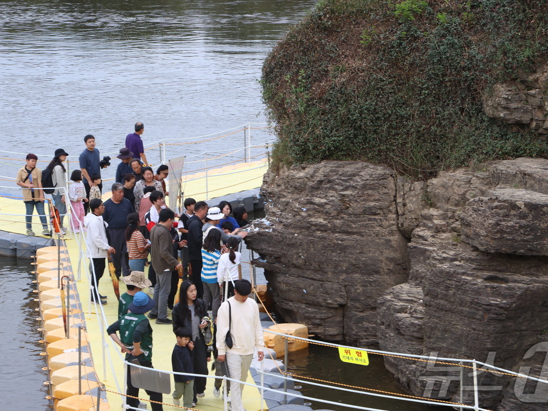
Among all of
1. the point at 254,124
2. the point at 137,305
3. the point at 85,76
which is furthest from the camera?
the point at 85,76

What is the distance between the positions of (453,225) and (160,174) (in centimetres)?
760

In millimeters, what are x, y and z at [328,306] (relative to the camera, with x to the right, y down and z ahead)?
(949, 1760, 25197)

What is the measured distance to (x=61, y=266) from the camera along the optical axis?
27.1 m

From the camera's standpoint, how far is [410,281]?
23140mm

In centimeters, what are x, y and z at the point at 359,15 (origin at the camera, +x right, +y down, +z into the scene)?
(159, -353, 2685)

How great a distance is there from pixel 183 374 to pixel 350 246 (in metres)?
8.95

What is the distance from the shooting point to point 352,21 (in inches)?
1058

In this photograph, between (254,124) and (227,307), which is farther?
(254,124)

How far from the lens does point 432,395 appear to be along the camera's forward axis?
21108 mm

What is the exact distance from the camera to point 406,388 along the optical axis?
22.1m

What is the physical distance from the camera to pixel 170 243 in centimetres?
2126

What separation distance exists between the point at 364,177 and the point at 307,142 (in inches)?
68.8

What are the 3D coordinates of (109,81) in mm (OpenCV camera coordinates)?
(-8774, -6584, 76882)

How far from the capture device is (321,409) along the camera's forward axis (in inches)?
794

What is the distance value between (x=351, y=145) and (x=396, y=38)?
2.04 meters

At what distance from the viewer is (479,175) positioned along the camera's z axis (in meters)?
22.5

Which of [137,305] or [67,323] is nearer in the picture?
[137,305]

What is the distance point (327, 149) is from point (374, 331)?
11.1ft

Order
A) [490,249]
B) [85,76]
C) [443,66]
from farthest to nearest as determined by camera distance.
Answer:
[85,76] → [443,66] → [490,249]

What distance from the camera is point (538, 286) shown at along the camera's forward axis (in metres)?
19.5

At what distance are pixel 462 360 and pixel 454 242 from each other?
4.56m

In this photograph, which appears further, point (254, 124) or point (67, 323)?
point (254, 124)
